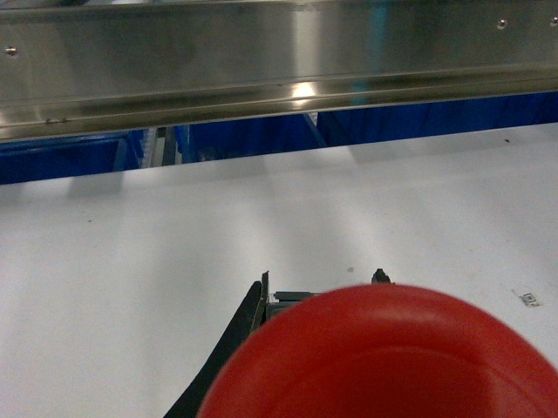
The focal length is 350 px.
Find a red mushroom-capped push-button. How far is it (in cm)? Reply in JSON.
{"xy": [384, 357], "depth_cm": 6.3}
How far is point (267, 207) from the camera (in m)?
0.369
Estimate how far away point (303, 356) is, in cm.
6.2
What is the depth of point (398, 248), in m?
0.344
